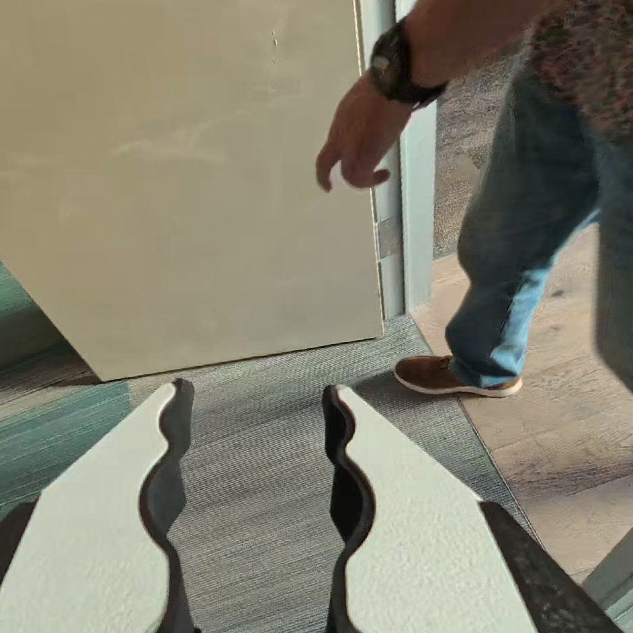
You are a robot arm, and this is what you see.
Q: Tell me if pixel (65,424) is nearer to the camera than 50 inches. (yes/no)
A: No
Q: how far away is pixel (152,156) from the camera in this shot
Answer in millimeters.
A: 1204 millimeters
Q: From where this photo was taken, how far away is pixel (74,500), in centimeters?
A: 8.5 centimeters
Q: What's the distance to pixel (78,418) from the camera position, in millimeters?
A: 1644 millimeters
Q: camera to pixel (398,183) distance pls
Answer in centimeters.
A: 139.4 centimeters
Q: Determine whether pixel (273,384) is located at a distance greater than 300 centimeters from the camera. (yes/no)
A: No
